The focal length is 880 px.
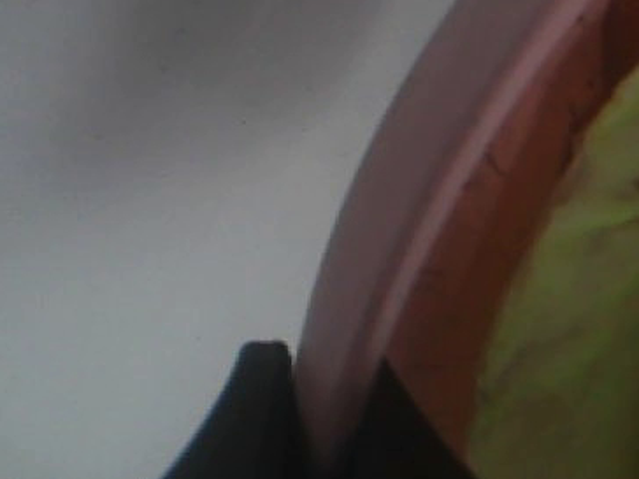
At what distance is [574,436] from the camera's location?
11.9 centimetres

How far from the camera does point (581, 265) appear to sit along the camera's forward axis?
0.11 metres

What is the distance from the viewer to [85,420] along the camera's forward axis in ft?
0.83

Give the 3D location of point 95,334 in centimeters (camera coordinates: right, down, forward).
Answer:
(-6.1, 2.6, 24.2)

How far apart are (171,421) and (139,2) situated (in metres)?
0.12

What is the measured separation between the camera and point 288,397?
0.335 feet

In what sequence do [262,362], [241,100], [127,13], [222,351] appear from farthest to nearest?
[222,351]
[241,100]
[127,13]
[262,362]

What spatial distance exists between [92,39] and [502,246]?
0.14 metres

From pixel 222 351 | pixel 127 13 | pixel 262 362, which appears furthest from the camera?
pixel 222 351

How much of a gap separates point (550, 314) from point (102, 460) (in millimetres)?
183

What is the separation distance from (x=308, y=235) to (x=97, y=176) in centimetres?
6.6

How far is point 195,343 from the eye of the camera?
0.843 feet

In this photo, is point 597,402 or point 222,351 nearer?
point 597,402

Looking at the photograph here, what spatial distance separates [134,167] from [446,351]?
13.8cm

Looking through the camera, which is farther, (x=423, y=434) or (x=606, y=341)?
(x=606, y=341)

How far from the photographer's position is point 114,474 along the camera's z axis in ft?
0.86

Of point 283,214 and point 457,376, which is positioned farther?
point 283,214

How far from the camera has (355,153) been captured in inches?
10.07

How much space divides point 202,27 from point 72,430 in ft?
0.39

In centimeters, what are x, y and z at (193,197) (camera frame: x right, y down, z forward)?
(-3.4, -1.2, 23.9)

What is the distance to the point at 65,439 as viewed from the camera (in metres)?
0.25

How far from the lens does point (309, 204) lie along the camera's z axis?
256 millimetres

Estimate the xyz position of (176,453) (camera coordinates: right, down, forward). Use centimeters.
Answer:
(-4.3, 6.4, 26.9)
